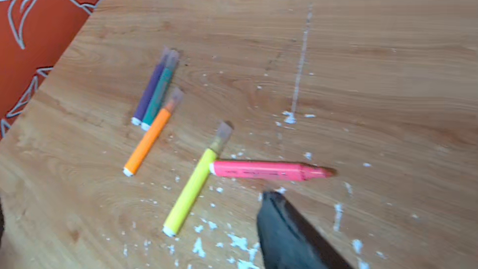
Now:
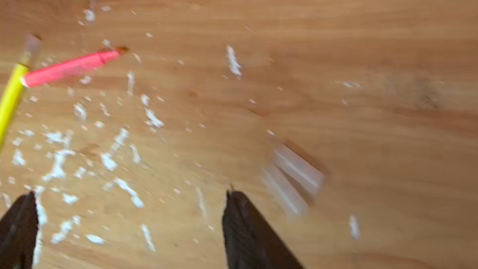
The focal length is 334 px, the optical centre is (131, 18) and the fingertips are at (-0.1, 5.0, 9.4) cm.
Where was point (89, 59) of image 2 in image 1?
[286, 170]
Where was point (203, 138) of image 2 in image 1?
out of view
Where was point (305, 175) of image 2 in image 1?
out of view
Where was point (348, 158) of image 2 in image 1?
out of view
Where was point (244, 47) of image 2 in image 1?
out of view
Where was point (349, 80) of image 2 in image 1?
out of view
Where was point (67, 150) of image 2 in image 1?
[251, 263]
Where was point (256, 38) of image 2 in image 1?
out of view
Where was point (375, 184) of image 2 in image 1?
out of view
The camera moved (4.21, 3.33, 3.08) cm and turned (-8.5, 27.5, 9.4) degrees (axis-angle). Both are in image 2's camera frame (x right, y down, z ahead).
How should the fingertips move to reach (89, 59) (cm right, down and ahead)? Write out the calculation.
Same point in image 1: (286, 170)
Lens distortion: small
With the camera's turn undone = (286, 170) rotated by (8.5, -27.5, -9.4) degrees = (129, 90)
Parallax in x = 129 - 89 = 40 px
Pixels from centre = 129 - 131 = -2 px
Depth = (focal length · move right - pixels from centre · move ahead) / parallax = (334 · 4.21 - (-2) · 3.08) / 40 = (1406.14 - (-6.16)) / 40 = 1412.3 / 40 = 35.3 cm
Right of the camera ≈ -4.4 cm
Down from the camera ≈ 4.1 cm
Offset = (right, down, depth) - fingertips = (-4.4, 4.1, 35.3) - (-0.1, 5.0, 9.4) = (-4.3, -0.9, 25.9) cm
Between the fingers? no
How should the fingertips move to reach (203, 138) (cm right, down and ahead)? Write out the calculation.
Same point in image 1: out of view, so can't triangulate
Depth ≈ 29.0 cm
Right of the camera ≈ 6.3 cm
Down from the camera ≈ 9.8 cm
Offset = (right, down, depth) - fingertips = (6.3, 9.8, 29.0) - (-0.1, 5.0, 9.4) = (6.4, 4.8, 19.6) cm
Between the fingers? no
